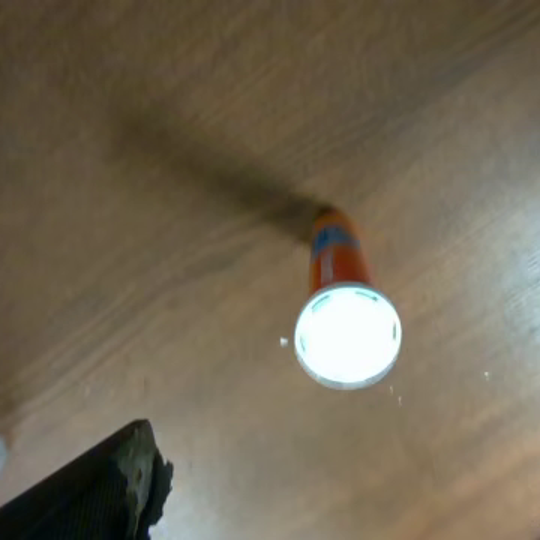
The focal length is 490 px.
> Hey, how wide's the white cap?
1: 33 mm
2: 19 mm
1
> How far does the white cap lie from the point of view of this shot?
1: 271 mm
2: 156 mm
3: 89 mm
2
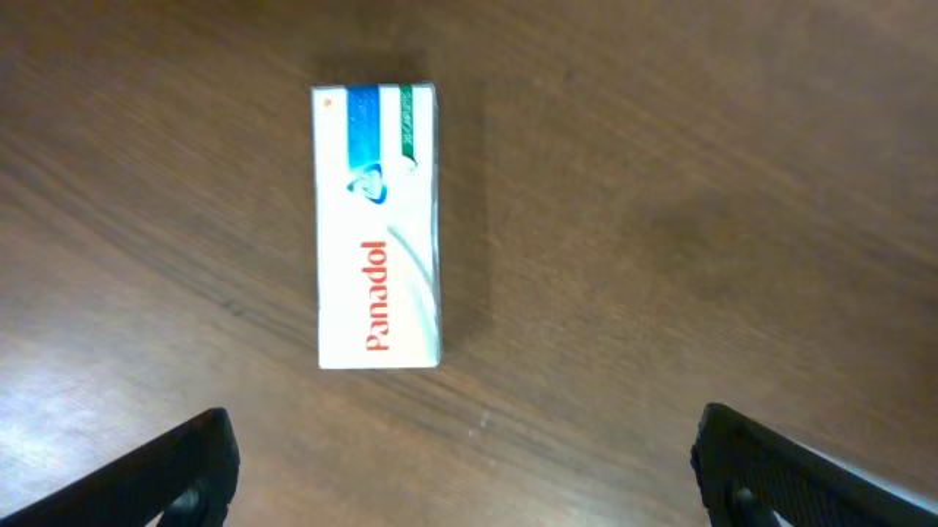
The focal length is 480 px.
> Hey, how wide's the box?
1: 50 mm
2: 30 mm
1
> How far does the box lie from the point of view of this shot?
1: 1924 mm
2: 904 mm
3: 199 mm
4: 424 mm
3
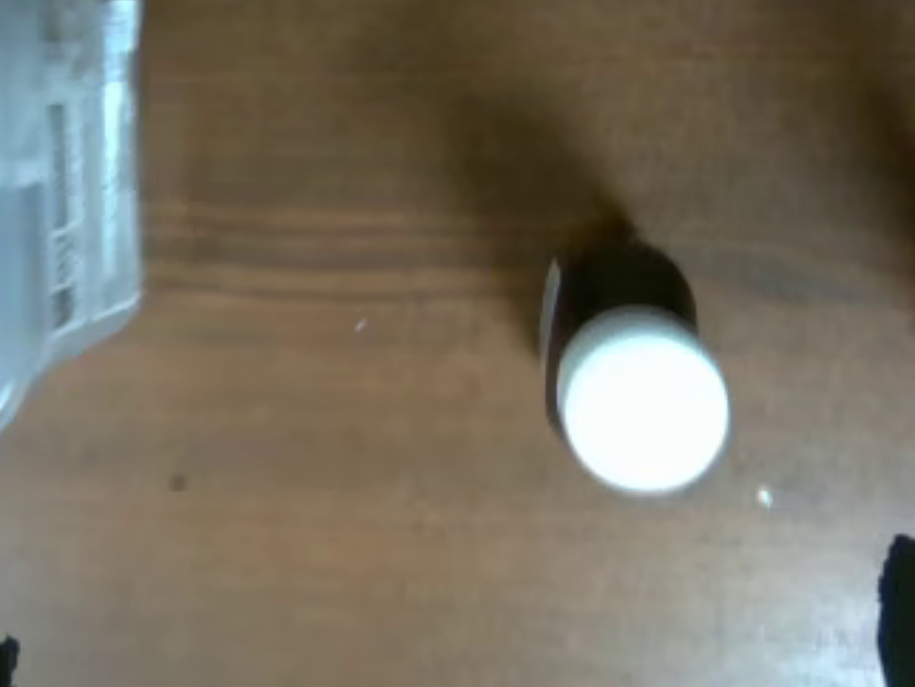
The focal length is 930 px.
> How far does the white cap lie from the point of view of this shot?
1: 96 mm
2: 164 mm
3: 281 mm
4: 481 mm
2
